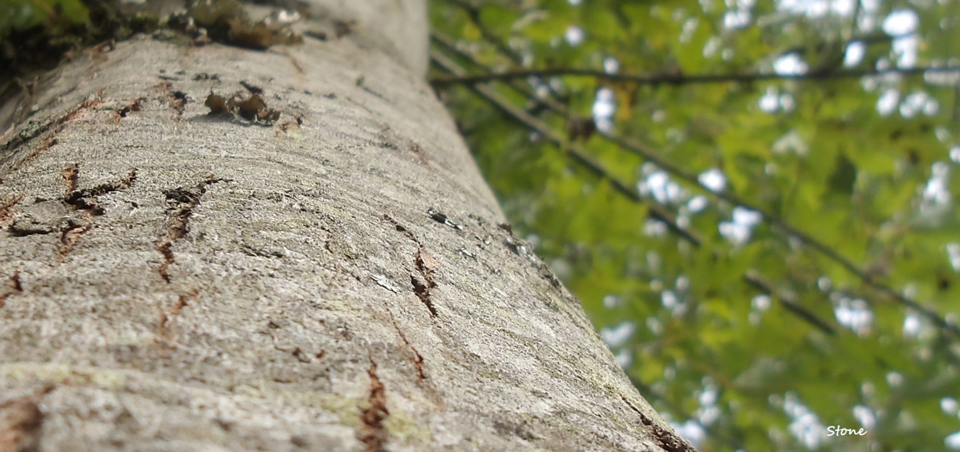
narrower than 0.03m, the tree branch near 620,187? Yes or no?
Yes.
